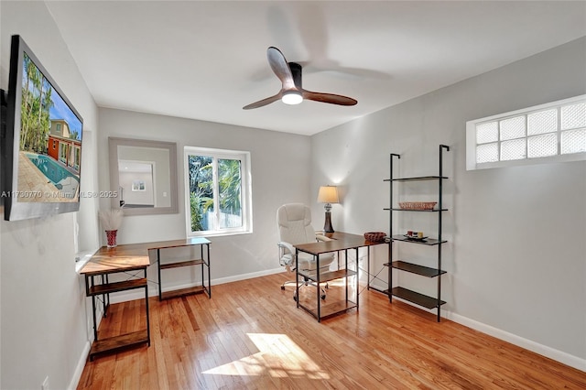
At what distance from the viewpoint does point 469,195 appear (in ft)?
8.77

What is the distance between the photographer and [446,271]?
2.85m

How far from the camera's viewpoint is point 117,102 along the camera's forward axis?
3162mm

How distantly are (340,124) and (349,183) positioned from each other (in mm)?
977

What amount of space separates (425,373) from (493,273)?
119 centimetres

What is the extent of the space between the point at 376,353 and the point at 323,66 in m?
2.53

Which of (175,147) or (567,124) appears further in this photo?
(175,147)

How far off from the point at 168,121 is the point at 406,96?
3121mm

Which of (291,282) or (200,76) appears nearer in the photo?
(200,76)

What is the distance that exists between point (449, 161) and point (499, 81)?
83 cm

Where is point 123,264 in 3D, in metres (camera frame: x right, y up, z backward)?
(-1.51, -0.62, -2.36)

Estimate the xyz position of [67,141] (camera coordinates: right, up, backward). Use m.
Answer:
(-1.37, 0.33, -1.61)

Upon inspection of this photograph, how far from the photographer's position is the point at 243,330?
8.68 ft

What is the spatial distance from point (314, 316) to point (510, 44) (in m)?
3.02

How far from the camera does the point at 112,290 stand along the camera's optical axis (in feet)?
7.47

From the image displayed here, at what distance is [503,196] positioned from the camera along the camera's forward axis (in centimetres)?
243

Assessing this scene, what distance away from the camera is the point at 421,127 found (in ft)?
10.2

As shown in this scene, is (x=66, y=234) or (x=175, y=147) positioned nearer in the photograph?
(x=66, y=234)

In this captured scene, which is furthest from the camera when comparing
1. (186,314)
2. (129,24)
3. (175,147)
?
(175,147)

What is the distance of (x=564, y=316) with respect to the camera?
2.08m

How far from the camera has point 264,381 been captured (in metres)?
1.94

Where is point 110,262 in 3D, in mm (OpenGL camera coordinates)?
(-1693, -624, -2453)

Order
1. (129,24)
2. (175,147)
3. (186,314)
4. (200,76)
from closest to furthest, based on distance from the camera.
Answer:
(129,24)
(200,76)
(186,314)
(175,147)
